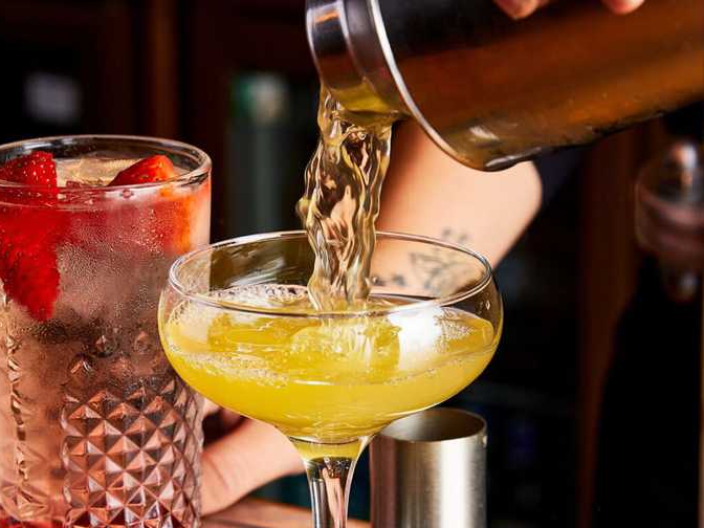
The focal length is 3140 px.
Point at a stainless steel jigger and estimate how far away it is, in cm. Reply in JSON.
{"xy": [430, 514], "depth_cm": 100.8}
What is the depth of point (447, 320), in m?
0.941
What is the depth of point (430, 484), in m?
1.001
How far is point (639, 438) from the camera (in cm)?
128.4
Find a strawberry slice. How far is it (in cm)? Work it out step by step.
Pixel: (23, 233)
Edge pixels: (18, 157), (38, 321)
Apparent size = sqrt((38 - 18)^2 + (321 - 157)^2) = 165 px
Actual size: about 5.1 cm
Distance = focal length * actual size / apparent size = 3140 * 5.1 / 165 = 97.1 cm
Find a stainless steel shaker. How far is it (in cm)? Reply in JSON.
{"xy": [488, 50], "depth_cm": 85.3}
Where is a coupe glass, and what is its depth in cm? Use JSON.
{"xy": [328, 425], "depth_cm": 95.3}
